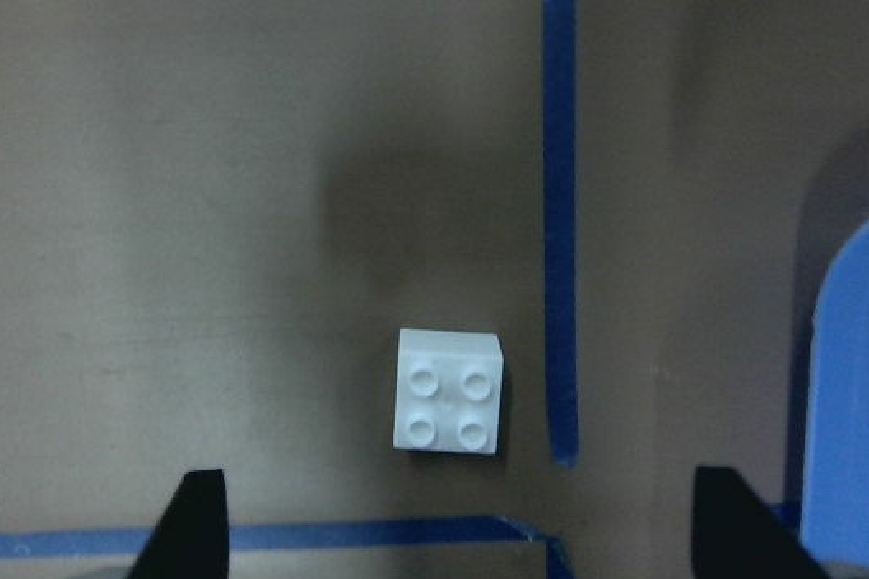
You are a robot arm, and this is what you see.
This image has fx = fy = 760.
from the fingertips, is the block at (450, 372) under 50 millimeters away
No.

